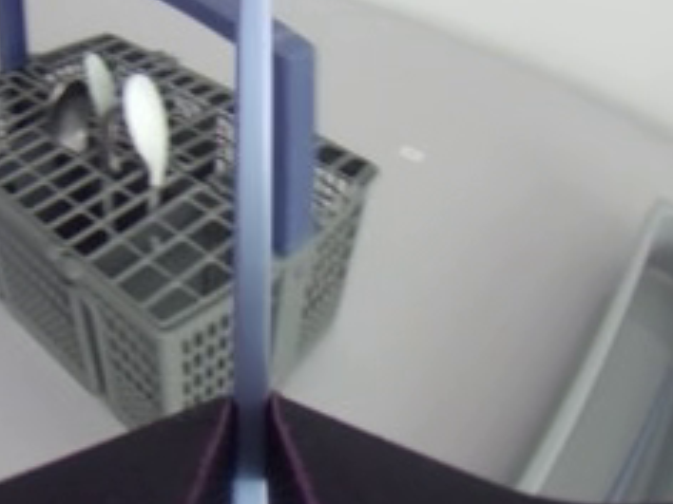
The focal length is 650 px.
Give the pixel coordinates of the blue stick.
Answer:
[252,103]

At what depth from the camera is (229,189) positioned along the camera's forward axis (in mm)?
289

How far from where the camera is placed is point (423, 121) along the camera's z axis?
23.42 inches

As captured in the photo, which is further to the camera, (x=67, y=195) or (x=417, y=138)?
(x=417, y=138)

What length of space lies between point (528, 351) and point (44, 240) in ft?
0.992

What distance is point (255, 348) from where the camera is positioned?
0.329 feet

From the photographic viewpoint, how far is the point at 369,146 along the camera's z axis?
551 mm

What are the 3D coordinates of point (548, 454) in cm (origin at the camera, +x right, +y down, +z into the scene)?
(10.8, 10.1, 30.3)

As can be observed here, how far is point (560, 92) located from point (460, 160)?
22.7cm

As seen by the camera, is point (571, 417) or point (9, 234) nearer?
point (9, 234)

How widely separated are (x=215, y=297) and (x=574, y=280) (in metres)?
0.318

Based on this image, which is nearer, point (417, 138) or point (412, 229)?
point (412, 229)

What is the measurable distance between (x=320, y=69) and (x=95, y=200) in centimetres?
40.9

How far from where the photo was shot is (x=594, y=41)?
2.209 feet

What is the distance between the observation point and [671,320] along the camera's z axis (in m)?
0.448

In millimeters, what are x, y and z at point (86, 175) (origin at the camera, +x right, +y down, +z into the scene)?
(-120, -37, 295)

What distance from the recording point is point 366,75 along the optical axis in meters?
0.644

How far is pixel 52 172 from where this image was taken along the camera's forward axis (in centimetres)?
29.9
